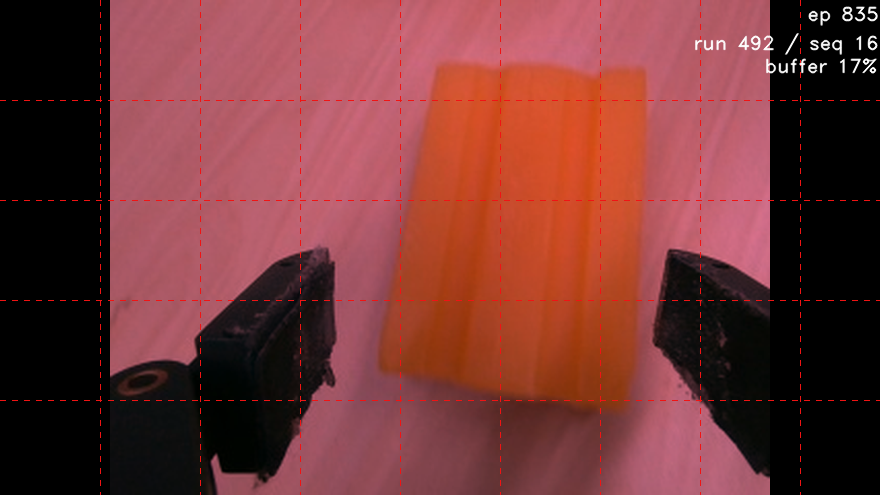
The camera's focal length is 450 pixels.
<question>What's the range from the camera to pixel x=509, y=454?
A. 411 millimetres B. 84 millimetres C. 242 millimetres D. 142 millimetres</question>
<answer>D. 142 millimetres</answer>
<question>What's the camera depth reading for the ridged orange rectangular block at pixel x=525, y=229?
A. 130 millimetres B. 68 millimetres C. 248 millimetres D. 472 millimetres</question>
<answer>A. 130 millimetres</answer>
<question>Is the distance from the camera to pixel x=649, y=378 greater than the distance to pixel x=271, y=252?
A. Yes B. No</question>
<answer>B. No</answer>
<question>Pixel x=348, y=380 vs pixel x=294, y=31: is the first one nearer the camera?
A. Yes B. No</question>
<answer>A. Yes</answer>
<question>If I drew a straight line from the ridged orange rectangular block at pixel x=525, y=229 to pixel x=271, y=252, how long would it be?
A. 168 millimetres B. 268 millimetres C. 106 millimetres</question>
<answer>C. 106 millimetres</answer>
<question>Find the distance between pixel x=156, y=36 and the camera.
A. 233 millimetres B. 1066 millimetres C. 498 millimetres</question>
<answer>A. 233 millimetres</answer>
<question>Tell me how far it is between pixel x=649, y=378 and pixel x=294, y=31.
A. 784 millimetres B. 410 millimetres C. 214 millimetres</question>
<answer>C. 214 millimetres</answer>
